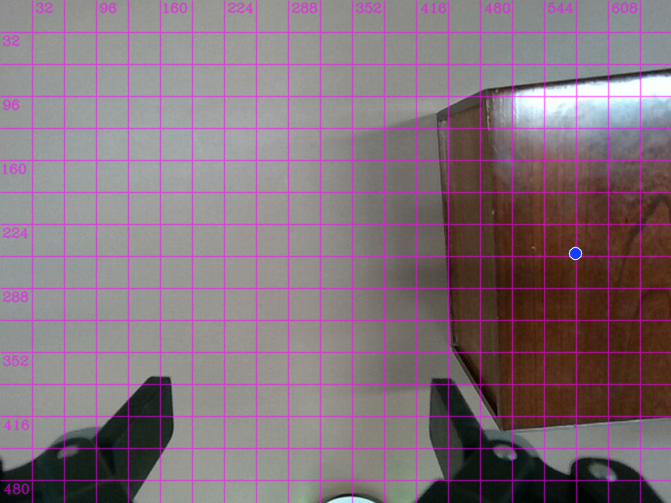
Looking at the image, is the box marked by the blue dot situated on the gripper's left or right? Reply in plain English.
I'd say right.
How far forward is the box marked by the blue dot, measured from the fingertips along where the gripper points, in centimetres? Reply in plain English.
25.8 centimeters in the pointing direction.
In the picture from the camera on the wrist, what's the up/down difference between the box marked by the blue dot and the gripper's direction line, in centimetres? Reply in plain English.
The box marked by the blue dot is 2.2 centimeters up.
